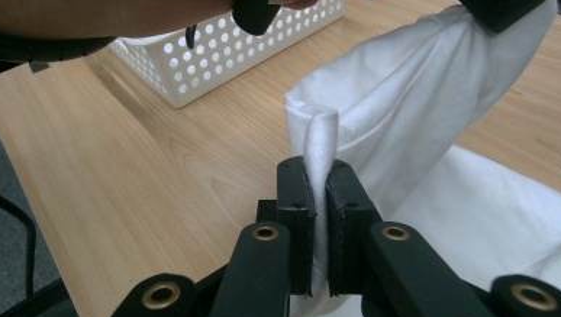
Query: What's the camera's distance to the point at (168, 246)? (in cm) Roughly is fine. Answer in JSON.
Result: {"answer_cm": 24}
Query: please estimate depth for the point at (368, 122)
(in cm) Roughly is fine. Answer in JSON.
Result: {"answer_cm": 13}
Query: How far does the point at (505, 146) lie from the point of view of this shot? (in cm) Roughly is fine. Answer in JSON.
Result: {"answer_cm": 27}
Query: Depth check: is the point at (229, 78) in front of the point at (453, 115) from the camera's point of view? Answer in JSON.
Result: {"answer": false}
Query: Compare the point at (281, 90) with the point at (371, 172): which one is closer to the camera? Answer in JSON.
Result: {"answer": "point at (371, 172)"}
